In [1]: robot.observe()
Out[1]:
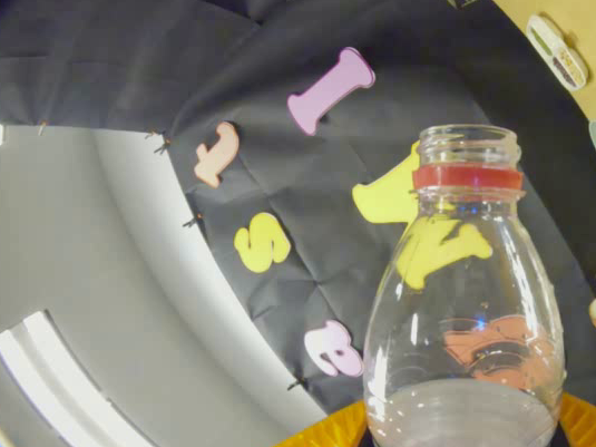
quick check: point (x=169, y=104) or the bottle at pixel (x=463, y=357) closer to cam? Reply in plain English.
For point (x=169, y=104) versus the bottle at pixel (x=463, y=357), closer to the camera is the bottle at pixel (x=463, y=357).

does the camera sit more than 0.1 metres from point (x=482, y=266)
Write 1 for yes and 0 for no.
0

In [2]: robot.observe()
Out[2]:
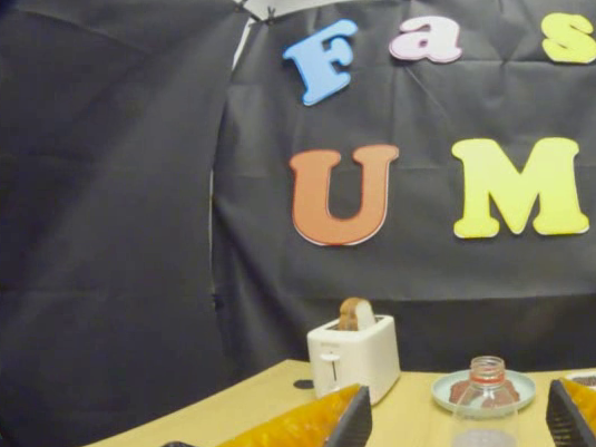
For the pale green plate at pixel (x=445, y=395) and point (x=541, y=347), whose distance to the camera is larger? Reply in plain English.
When the pale green plate at pixel (x=445, y=395) and point (x=541, y=347) are compared by camera distance, the farther is point (x=541, y=347).

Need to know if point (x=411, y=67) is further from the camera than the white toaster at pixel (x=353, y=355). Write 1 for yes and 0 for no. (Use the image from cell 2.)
1

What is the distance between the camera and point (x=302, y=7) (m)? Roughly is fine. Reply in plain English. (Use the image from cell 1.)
The distance between the lens and point (x=302, y=7) is 1.00 metres.

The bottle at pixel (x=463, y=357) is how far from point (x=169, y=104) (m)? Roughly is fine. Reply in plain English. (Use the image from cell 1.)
Measured in 3D, the distance from point (x=169, y=104) to the bottle at pixel (x=463, y=357) is 1.62 metres.

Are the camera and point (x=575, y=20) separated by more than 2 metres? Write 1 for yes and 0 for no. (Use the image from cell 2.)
0

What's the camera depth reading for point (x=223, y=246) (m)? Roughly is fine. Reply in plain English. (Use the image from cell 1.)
From where the picture was taken, point (x=223, y=246) is about 1.50 metres away.

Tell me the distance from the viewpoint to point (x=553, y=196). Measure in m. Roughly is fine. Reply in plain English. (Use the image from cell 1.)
Point (x=553, y=196) appears at a camera distance of 0.64 metres.

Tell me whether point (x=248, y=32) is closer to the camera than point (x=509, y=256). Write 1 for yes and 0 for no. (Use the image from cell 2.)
0

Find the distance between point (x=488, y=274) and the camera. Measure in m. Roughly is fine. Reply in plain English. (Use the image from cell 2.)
Point (x=488, y=274) has a depth from the camera of 0.75 metres.

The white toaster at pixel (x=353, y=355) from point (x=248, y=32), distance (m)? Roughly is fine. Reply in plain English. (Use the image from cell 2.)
From the white toaster at pixel (x=353, y=355) to point (x=248, y=32) it is 1.35 metres.

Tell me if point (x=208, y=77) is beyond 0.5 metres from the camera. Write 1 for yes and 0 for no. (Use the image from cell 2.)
1

